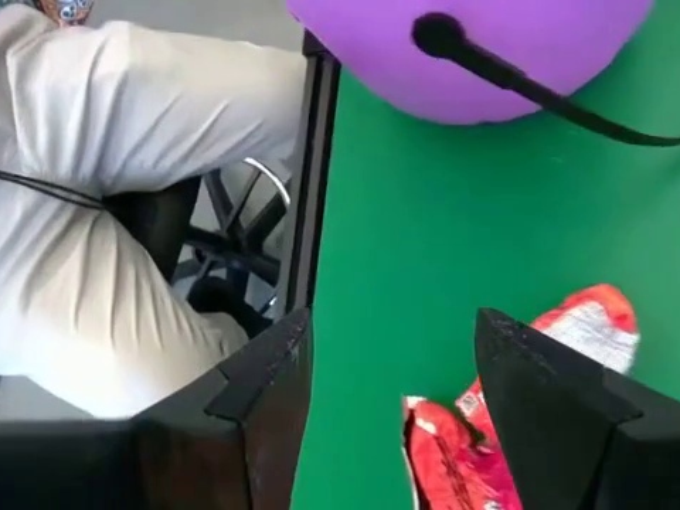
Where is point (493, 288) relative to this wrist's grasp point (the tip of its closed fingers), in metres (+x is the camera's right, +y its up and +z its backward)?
(0.059, 0.002, -0.107)

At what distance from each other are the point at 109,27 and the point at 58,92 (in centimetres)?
10.6

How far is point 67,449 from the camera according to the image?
0.115 feet

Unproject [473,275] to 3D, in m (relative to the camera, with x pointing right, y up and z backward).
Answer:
(0.065, -0.010, -0.222)

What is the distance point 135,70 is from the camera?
552 mm

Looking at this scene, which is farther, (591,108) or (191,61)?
(191,61)

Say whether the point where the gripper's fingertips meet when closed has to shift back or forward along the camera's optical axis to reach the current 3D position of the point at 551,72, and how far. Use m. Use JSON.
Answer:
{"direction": "forward", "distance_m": 0.060}

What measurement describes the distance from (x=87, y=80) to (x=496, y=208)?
1.718ft

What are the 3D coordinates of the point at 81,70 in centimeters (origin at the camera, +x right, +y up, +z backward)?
(-30.3, 21.7, -54.7)

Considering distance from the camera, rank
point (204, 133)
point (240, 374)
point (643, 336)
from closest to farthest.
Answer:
1. point (240, 374)
2. point (643, 336)
3. point (204, 133)

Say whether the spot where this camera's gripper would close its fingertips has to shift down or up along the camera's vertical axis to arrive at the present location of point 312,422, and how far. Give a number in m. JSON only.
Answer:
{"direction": "down", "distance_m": 0.070}

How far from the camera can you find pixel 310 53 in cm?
28.5

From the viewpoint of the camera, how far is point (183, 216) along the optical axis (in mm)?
694

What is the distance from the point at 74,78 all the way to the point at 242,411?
613 mm

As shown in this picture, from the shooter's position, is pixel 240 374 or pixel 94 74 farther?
pixel 94 74

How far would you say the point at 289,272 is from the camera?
266 millimetres

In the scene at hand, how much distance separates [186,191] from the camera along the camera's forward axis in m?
0.695

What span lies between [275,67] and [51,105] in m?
0.268

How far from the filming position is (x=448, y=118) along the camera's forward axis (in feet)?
0.698

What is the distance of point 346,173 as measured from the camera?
0.861 feet

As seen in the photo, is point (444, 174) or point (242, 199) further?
point (242, 199)

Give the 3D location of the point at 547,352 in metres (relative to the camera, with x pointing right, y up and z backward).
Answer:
(0.036, -0.017, -0.079)

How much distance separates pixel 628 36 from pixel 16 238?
24.24 inches

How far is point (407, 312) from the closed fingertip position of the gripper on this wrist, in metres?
0.125

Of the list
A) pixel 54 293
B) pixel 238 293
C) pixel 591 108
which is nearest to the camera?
pixel 591 108

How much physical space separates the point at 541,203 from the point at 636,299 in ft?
0.190

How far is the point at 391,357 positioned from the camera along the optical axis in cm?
23.1
